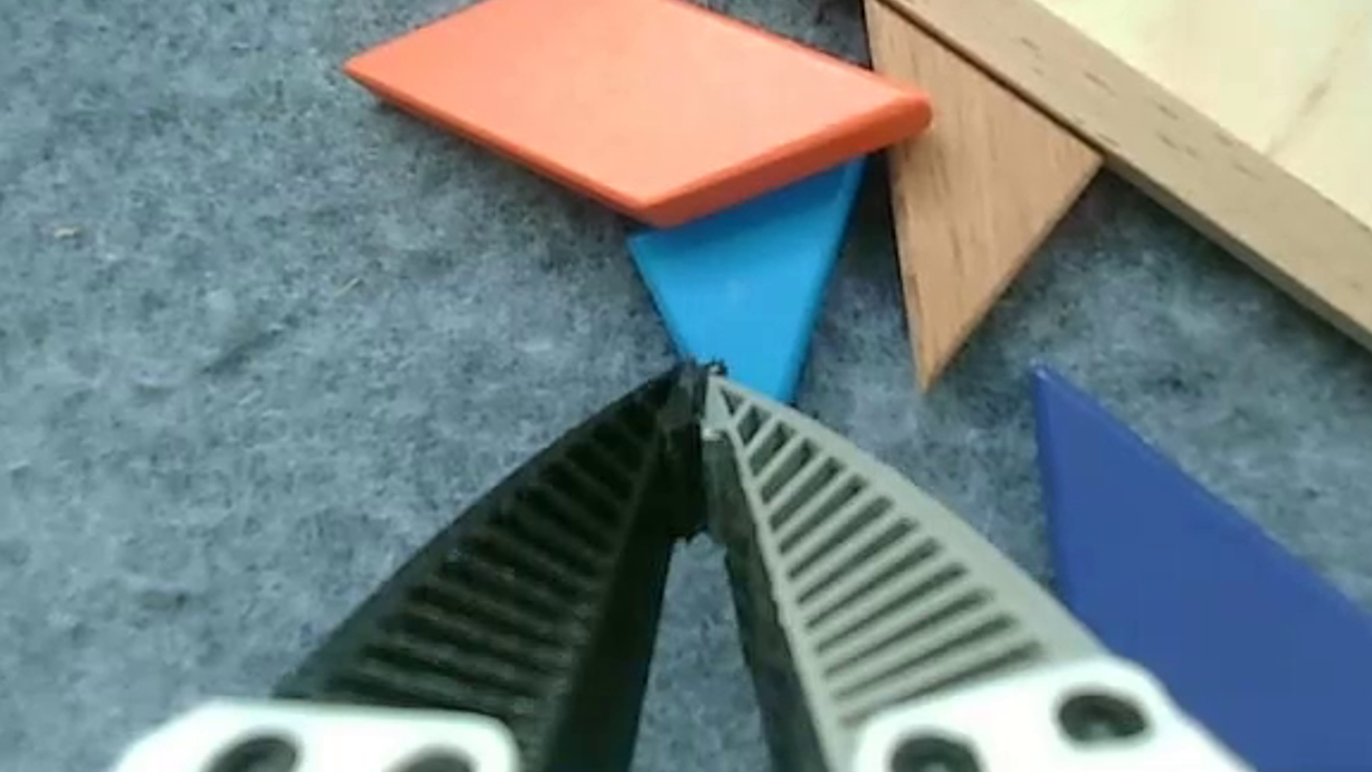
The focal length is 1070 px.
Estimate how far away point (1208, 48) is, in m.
0.124
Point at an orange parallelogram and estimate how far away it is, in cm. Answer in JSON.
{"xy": [632, 91], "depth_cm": 12.2}
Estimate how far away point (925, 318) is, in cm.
12.0
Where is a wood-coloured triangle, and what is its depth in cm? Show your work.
Location: (977, 177)
Edges: (891, 193), (1098, 165)
Size in the image = √((1098 - 891)² + (193 - 165)²) = 209 px
True size ≈ 2.3 cm
Depth = focal length · true size / size in the image = 1070 · 2.3 / 209 = 11.8 cm
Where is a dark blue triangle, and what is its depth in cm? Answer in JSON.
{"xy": [1189, 587], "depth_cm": 11.4}
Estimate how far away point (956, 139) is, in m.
0.121
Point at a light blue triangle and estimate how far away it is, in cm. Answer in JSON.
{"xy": [751, 275], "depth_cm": 12.4}
